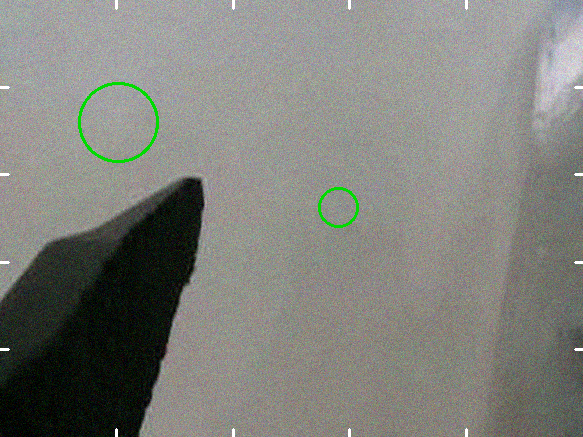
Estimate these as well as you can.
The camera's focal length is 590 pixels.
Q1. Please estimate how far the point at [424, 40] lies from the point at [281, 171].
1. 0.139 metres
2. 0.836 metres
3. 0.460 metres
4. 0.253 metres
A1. 1.

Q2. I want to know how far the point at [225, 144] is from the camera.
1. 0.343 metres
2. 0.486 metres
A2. 2.

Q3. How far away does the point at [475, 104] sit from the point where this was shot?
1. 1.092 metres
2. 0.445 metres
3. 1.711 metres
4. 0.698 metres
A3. 2.

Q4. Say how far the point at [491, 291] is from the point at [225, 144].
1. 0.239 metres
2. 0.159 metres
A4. 1.

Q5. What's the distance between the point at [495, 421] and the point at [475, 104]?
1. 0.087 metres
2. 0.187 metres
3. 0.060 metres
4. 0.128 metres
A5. 2.

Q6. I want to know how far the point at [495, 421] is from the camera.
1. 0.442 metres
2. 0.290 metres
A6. 1.

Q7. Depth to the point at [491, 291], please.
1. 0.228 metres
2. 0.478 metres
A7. 2.

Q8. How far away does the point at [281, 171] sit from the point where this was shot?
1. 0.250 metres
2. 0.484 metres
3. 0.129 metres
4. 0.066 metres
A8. 2.

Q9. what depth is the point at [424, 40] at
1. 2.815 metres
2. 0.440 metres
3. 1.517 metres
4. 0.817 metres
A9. 2.

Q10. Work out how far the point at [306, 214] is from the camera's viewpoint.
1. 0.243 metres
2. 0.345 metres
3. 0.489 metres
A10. 3.

